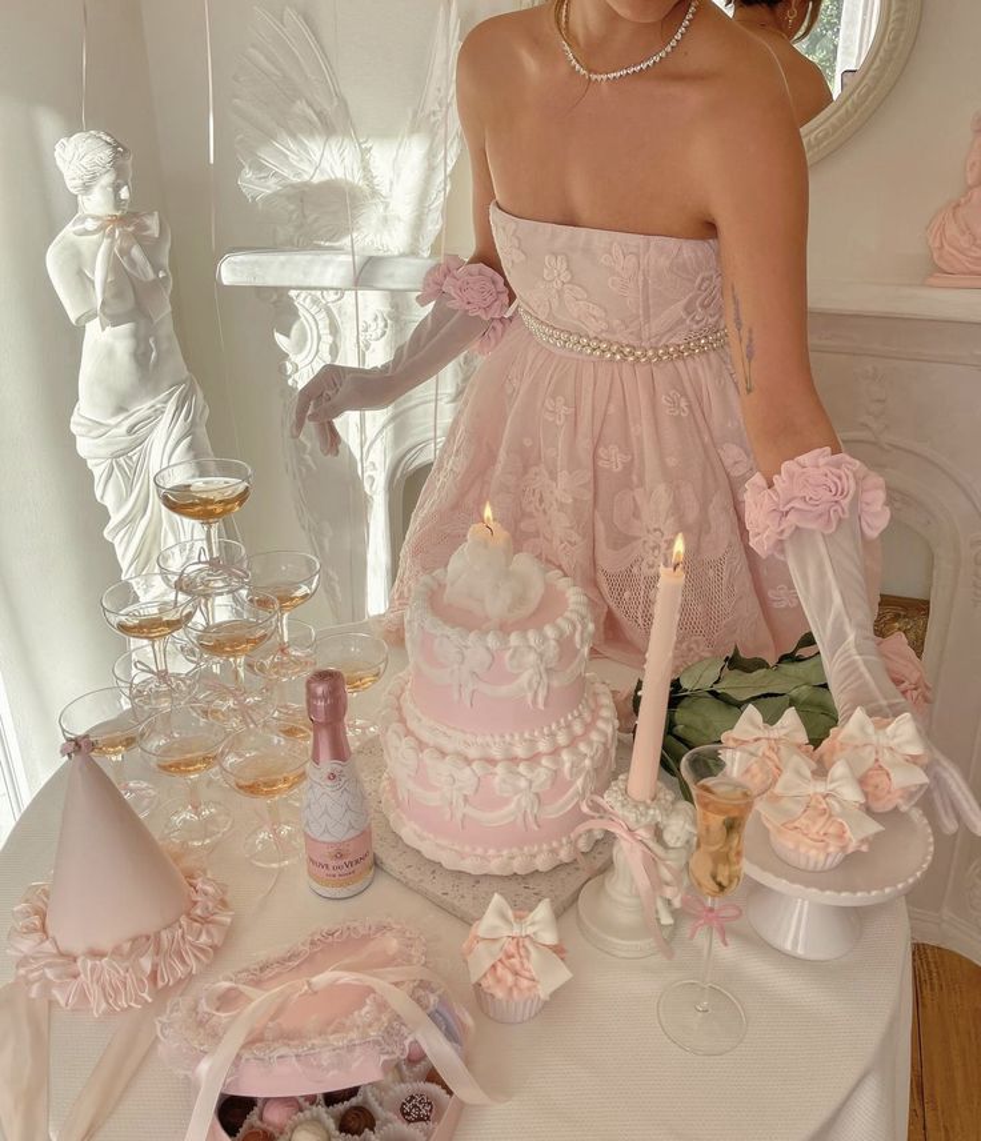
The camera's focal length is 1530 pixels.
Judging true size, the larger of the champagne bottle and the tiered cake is the tiered cake.
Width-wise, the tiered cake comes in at 183 millimetres.
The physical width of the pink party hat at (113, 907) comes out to 157 millimetres.
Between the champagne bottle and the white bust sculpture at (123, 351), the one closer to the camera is the champagne bottle.
